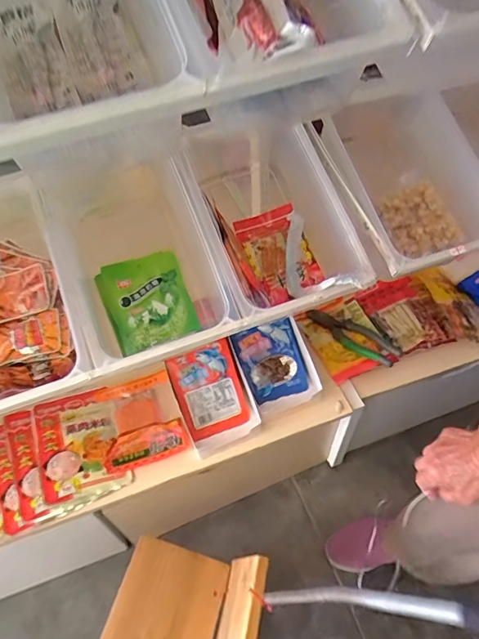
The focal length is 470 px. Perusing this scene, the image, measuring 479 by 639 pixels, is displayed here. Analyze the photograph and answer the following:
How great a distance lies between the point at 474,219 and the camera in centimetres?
72.9

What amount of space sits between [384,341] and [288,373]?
0.209m

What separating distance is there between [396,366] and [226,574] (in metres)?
0.489

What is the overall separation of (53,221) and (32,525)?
19.03 inches

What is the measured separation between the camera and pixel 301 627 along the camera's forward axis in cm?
91.4

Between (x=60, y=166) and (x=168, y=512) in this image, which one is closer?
(x=60, y=166)

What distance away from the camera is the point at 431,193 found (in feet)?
2.505

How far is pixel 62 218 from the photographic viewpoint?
2.401ft

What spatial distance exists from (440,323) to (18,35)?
83.6 centimetres

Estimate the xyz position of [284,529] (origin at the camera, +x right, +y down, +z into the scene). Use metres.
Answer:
(0.100, 0.463, 1.025)

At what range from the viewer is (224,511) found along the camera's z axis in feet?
3.468

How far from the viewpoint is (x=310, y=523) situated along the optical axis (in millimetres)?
1026

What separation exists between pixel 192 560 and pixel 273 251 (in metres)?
0.555

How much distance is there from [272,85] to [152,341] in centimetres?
39.6

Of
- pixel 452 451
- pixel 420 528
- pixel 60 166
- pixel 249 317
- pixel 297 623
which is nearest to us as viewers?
pixel 60 166

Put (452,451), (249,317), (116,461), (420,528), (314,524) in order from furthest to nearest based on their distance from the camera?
(314,524) > (116,461) > (420,528) > (249,317) > (452,451)

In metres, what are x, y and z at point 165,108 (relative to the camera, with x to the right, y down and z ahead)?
(-0.063, -0.181, 0.400)

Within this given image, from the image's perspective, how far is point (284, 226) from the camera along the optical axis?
2.527 feet

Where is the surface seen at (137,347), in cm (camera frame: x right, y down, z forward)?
(-15.0, 4.1, 68.6)

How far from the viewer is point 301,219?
741mm

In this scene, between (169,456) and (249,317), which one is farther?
(169,456)

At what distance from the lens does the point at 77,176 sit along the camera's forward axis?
44.8 cm

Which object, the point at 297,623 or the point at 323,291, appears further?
the point at 297,623
